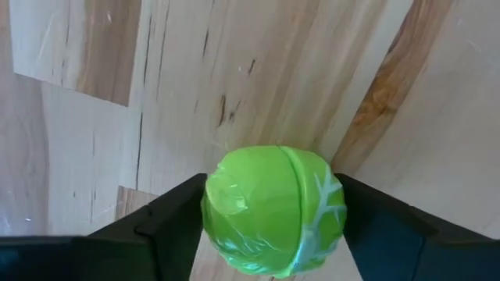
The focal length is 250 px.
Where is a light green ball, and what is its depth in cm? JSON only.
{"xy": [273, 206], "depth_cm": 7.7}
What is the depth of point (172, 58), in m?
0.093
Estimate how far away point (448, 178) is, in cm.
11.2
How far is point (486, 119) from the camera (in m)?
0.101
